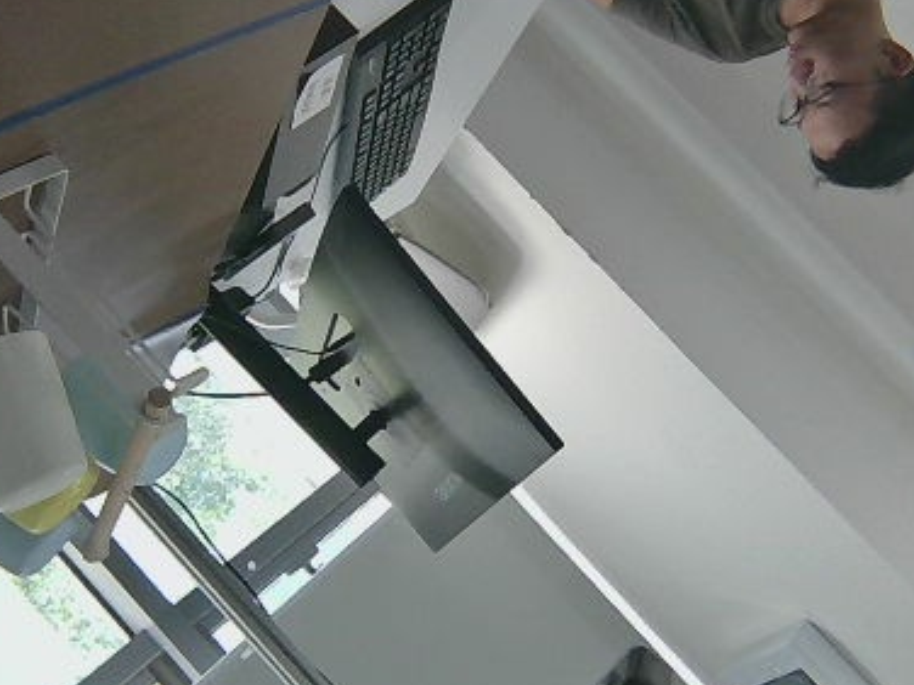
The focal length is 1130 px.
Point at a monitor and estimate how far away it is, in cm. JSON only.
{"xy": [395, 385], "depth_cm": 120.1}
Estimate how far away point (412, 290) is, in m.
1.055
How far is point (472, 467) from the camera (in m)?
1.180
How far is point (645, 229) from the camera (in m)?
2.492
